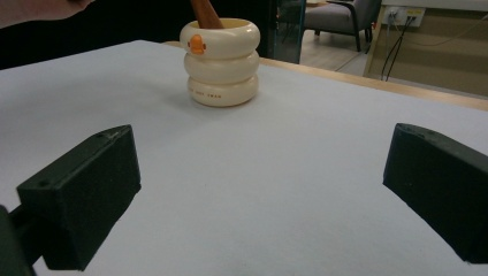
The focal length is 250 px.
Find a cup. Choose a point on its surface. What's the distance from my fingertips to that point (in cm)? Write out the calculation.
Where the fingertips would meet: pixel (263, 157), depth ~ 11.2 cm
Cup: pixel (221, 56), depth ~ 30.1 cm
Forward = object depth - fingertip depth = 30.1 - 11.2 = 18.9 cm
Right of the fingertips ~ -3.5 cm
Down from the fingertips ~ -10.7 cm
Straight-line distance = sqrt(forward**2 + right**2 + down**2) = sqrt(18.9**2 + (-3.5)**2 + (-10.7)**2) = 22.0 cm
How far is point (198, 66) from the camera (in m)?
0.314
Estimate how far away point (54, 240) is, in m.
0.057
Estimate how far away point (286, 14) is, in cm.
172.6
